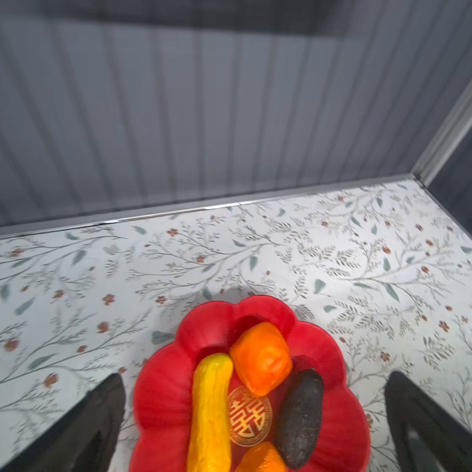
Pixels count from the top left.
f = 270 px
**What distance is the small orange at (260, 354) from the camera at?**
0.303 meters.

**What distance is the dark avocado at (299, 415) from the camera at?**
0.288 meters.

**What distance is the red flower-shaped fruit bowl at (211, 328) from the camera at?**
0.351 meters.

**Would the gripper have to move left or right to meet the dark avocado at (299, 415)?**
Right.

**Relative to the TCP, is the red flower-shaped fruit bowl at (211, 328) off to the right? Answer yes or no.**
No.

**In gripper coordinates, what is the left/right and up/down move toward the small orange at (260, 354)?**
Right by 0.010 meters, down by 0.161 meters.

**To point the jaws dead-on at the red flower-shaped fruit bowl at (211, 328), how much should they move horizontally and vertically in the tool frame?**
Left by 0.054 meters, down by 0.172 meters.

